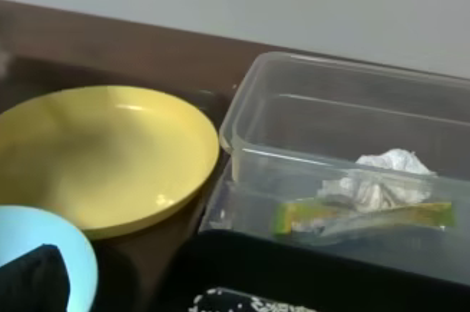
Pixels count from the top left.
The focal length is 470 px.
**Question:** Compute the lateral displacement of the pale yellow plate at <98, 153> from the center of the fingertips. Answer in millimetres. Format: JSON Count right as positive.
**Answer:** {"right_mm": -155}

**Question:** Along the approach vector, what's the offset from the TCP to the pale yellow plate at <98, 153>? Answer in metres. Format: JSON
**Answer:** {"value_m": 0.257}

